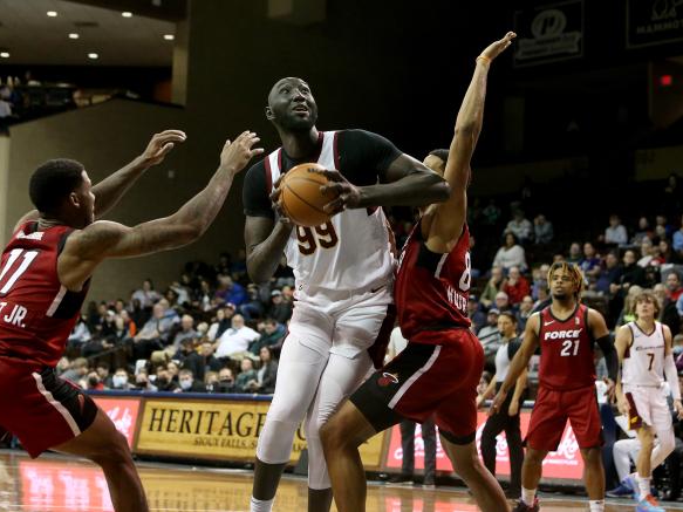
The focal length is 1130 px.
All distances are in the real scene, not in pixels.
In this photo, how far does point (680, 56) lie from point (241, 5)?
10.9 metres

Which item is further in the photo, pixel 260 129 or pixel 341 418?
pixel 260 129

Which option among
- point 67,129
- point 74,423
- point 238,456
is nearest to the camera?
point 74,423

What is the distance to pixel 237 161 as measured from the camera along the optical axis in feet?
16.5

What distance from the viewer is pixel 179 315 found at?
74.2ft

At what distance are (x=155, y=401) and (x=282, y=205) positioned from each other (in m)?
12.2

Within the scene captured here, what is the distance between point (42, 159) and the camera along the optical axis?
25.5 m

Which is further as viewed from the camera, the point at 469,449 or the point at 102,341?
the point at 102,341

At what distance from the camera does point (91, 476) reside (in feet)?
41.6

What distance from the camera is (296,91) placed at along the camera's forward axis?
538cm

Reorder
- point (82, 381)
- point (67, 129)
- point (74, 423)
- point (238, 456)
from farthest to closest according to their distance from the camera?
1. point (67, 129)
2. point (82, 381)
3. point (238, 456)
4. point (74, 423)

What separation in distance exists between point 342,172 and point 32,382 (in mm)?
1732

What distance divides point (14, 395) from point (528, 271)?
16122 millimetres

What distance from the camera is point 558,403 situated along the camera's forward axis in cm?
892

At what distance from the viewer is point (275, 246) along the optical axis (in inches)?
202

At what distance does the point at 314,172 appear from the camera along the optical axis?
4762mm

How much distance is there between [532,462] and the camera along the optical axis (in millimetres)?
8765

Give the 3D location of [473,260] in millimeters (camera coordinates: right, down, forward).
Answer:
(2647, 94, 22514)

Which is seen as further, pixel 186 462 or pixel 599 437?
pixel 186 462

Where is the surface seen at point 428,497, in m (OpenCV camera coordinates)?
(0.86, 2.39, 11.16)

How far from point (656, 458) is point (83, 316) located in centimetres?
1620

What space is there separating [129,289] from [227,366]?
9365mm

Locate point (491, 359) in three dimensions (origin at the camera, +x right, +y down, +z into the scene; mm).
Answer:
(1962, 1349, 14733)
